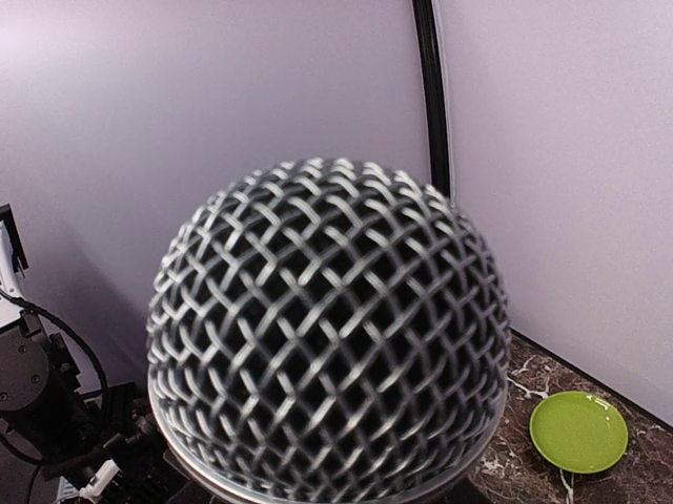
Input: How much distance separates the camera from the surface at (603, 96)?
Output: 367 millimetres
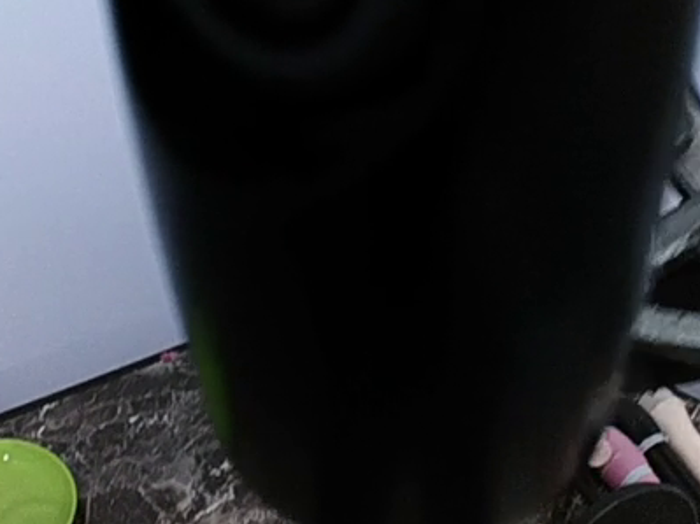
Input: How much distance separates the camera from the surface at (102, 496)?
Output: 461 millimetres
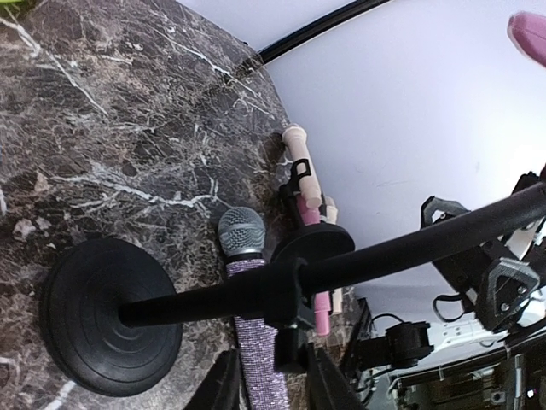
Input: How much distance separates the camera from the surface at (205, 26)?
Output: 474 millimetres
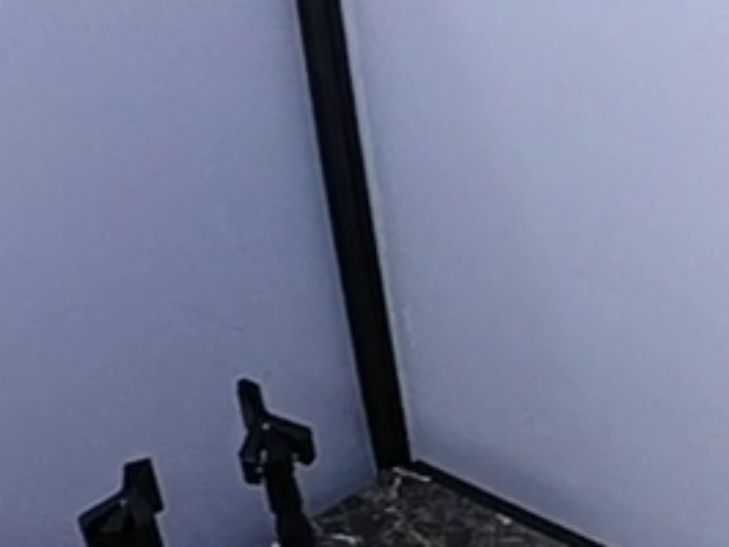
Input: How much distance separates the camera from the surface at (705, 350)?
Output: 654 millimetres
